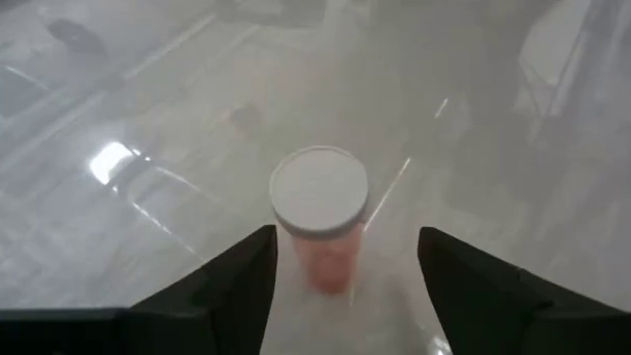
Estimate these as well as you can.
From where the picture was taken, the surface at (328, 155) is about 0.10 m away.
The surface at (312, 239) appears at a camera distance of 0.09 m.
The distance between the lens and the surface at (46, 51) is 0.24 m.
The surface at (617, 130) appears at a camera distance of 0.17 m.
